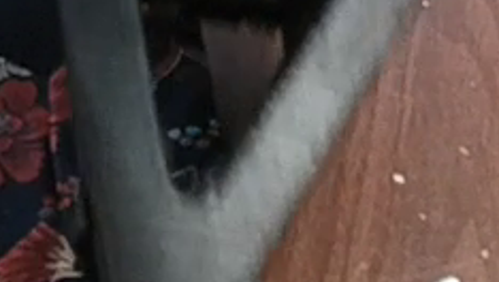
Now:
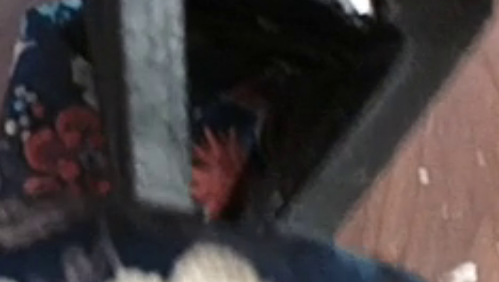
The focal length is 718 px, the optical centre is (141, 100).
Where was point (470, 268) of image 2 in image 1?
[451, 280]
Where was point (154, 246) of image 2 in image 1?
moved
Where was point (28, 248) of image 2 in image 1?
moved
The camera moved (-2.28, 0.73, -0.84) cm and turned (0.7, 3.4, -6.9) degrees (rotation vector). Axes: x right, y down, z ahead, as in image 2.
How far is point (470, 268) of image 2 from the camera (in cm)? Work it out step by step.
In image 1: (451, 280)
Lens distortion: too large to triangulate
Estimated depth ≈ 14.4 cm
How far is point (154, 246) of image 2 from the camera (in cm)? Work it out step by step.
In image 1: it moved, so can't triangulate
Estimated depth ≈ 6.7 cm
